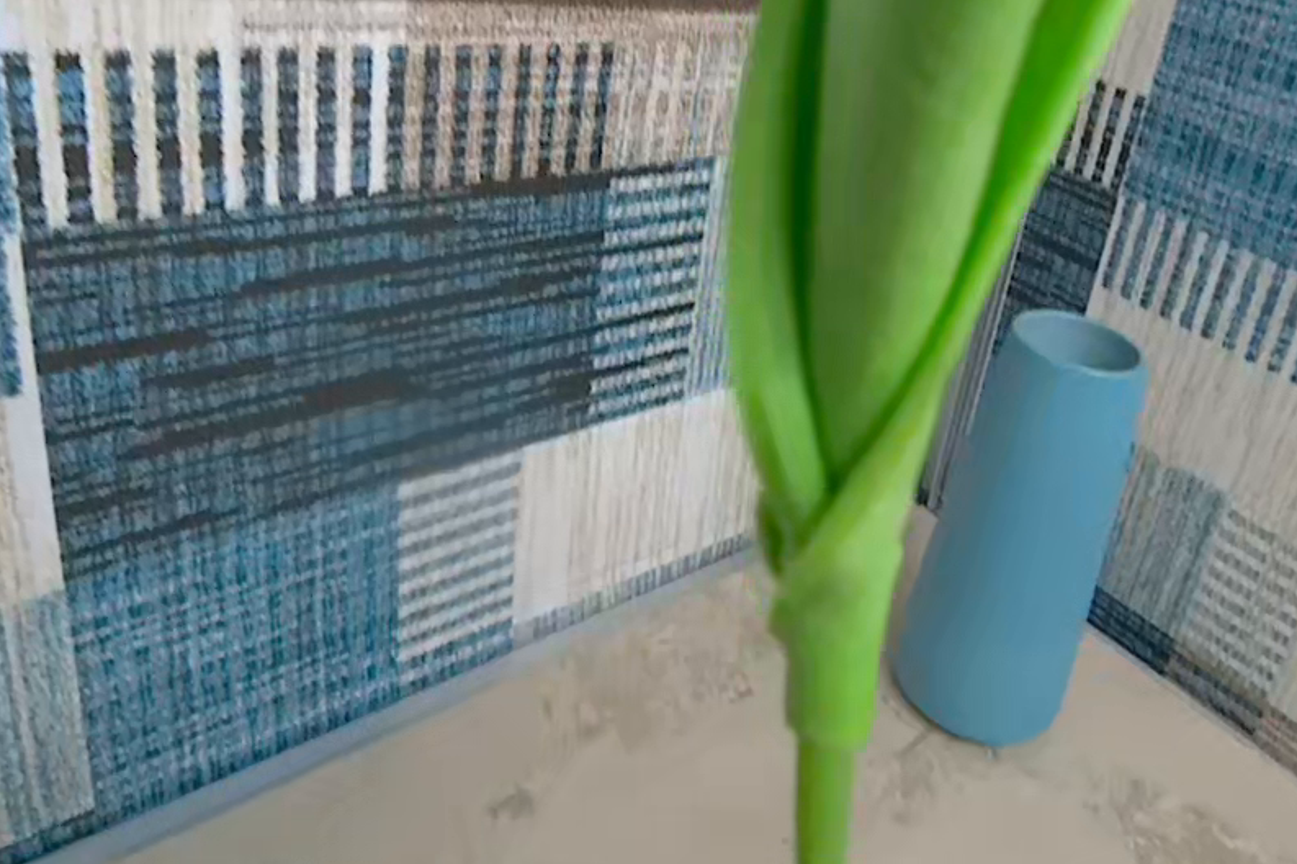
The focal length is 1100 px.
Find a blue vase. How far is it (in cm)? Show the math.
Location: (991, 632)
Endpoints: (958, 733), (1091, 321)
Span in pixels = sqrt((1091 - 958)^2 + (733 - 321)^2) = 433 px
Actual span ≈ 22.4 cm
Distance = focal length * actual span / span in pixels = 1100 * 22.4 / 433 = 56.9 cm
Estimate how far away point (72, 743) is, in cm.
47.6
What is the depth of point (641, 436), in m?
0.651
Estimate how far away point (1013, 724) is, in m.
0.607
